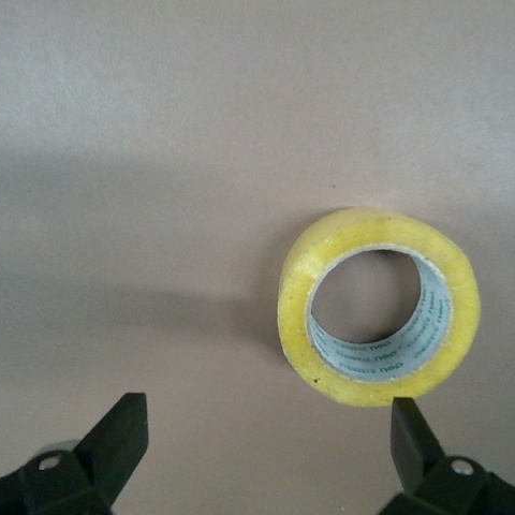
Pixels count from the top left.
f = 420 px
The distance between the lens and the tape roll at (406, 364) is 23.7 centimetres.
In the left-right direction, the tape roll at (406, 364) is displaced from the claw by 7.3 centimetres right.
